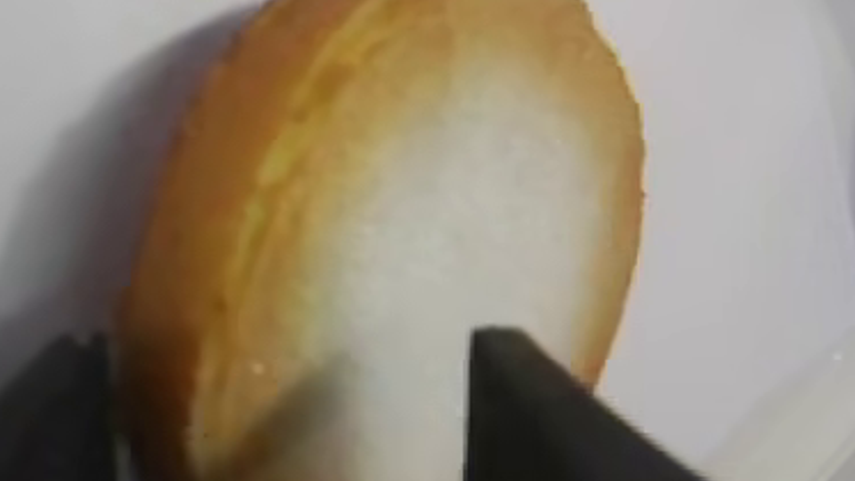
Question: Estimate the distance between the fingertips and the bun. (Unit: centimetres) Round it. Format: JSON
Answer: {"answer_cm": 2}

